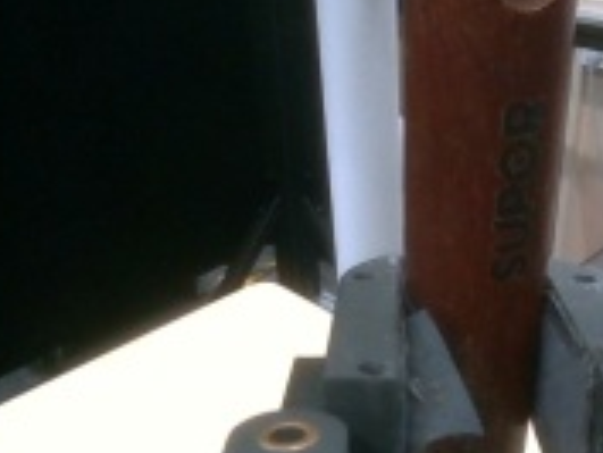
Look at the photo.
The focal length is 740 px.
- What is the direct line distance between the spot at pixel 199,206 and the brown wooden handle at 488,114?
- 1.59 m.
- Find the distance between the spot at pixel 195,32 and the camera.
- 1.47 m.
- Any pole in view? Return a boolean.
- True
- Estimate the camera's range to the spot at pixel 100,63.
- 1.38 m.
